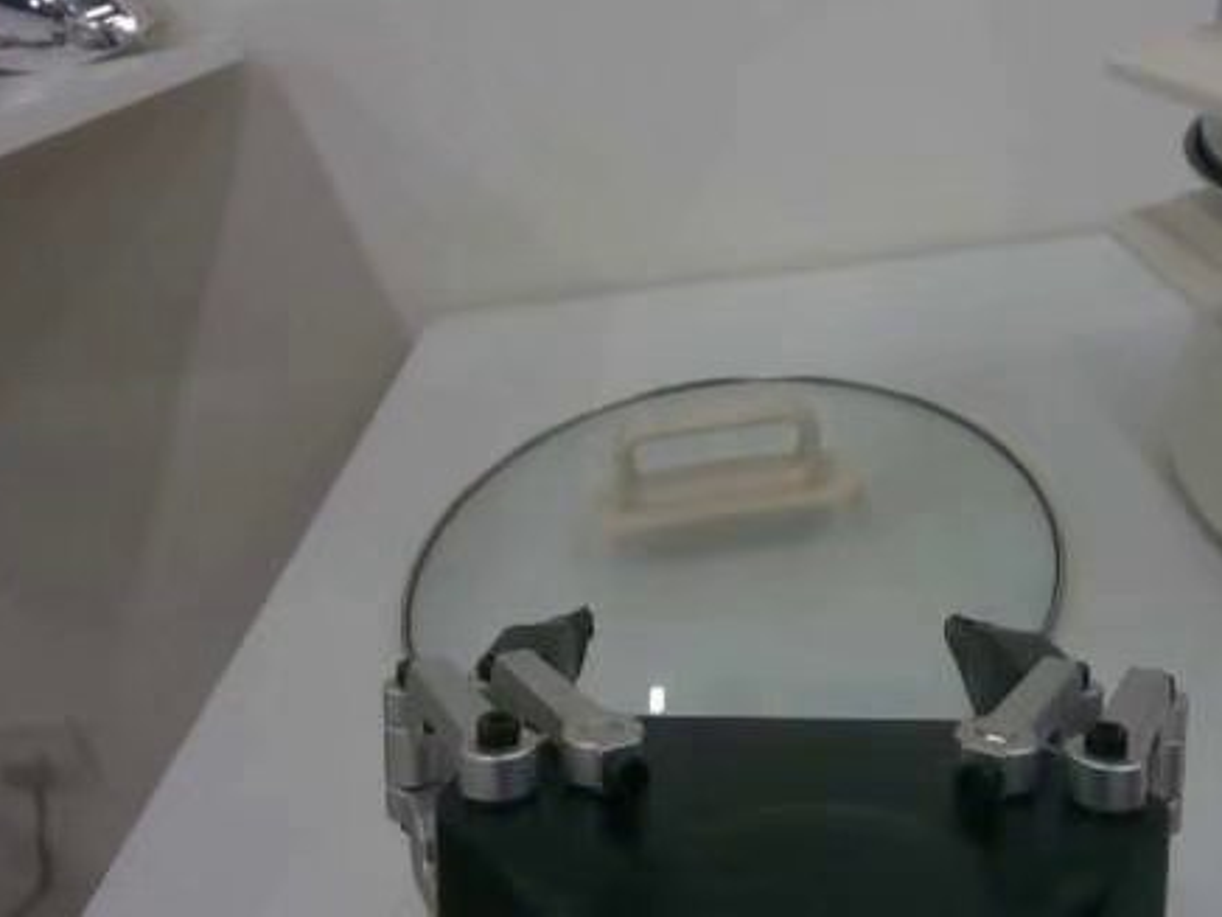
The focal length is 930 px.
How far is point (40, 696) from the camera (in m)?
0.83
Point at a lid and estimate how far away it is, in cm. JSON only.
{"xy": [772, 520], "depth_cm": 41.6}
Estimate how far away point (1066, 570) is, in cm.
37.1
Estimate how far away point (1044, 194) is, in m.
0.65
